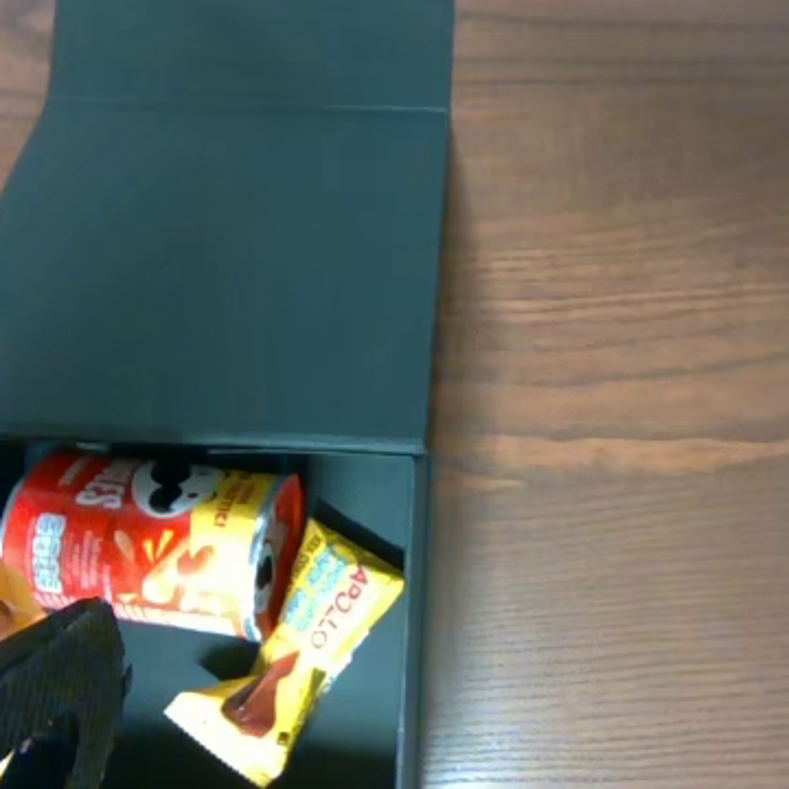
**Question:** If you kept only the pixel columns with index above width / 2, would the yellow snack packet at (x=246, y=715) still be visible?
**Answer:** No.

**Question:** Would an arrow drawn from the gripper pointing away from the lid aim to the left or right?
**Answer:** Right.

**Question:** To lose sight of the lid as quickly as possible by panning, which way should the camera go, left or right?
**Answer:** Right.

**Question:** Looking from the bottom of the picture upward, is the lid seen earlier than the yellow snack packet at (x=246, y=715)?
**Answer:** No.

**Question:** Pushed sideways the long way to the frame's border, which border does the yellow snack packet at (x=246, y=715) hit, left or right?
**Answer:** Right.

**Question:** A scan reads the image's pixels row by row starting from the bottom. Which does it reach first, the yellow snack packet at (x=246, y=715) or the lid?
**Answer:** The yellow snack packet.

